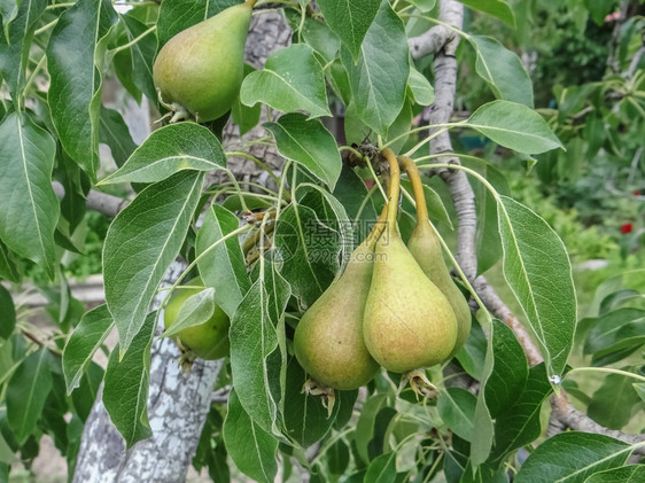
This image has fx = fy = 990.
At its longest, the green pear located at (404, 303) measures roughly 0.10 m.
In camera coordinates, the pear stem located at (393, 189) has a depth of 0.47 m.
End to end, the leaf with pale midrib located at (538, 279) spans about 0.08 m.
In this image, the depth of the unripe small pear located at (202, 333) is roughly 0.48 m.
Between the leaf with pale midrib located at (538, 279) and the pear stem located at (393, 189), the distance is 0.08 m.
The estimated length of the pear stem located at (393, 189) is 0.04 m.
